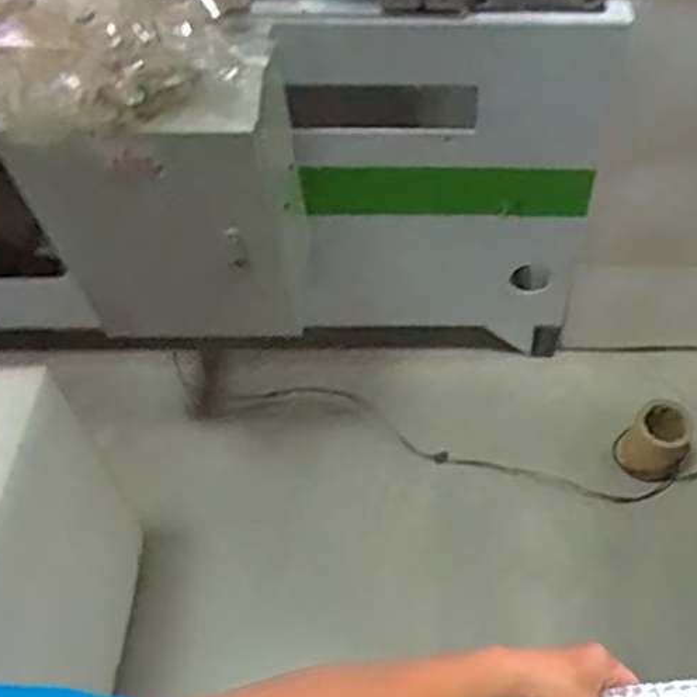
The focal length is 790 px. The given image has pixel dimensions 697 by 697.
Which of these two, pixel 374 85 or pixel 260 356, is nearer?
pixel 374 85

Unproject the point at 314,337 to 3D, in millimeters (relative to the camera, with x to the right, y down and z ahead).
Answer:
(-60, -16, 1504)

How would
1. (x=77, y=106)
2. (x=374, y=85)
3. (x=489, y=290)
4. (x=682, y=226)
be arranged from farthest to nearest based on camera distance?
(x=489, y=290) → (x=682, y=226) → (x=374, y=85) → (x=77, y=106)

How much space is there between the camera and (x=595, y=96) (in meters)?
1.11

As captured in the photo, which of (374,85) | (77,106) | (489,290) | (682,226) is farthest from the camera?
(489,290)

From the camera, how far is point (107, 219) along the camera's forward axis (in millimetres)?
1222

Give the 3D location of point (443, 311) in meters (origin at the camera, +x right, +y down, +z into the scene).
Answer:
(0.181, -0.068, 1.488)

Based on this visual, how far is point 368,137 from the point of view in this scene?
1166 mm

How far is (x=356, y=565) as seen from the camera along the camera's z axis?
161.7cm

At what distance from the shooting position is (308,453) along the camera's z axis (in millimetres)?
1619

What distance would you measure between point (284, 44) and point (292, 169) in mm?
283

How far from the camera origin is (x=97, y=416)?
1667mm

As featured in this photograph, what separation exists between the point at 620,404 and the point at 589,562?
361 mm

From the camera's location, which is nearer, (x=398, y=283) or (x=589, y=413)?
(x=398, y=283)

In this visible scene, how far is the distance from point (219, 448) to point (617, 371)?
839 millimetres

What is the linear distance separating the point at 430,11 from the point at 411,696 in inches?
32.27

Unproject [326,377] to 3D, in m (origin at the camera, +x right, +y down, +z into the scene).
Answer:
(-0.039, 0.059, 1.560)

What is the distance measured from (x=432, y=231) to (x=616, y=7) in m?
0.45

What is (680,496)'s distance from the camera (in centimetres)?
137.7

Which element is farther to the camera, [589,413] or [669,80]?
[589,413]

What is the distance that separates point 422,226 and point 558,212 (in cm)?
22.5

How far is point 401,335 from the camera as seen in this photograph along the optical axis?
60.63 inches

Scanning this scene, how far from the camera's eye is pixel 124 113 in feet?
2.94
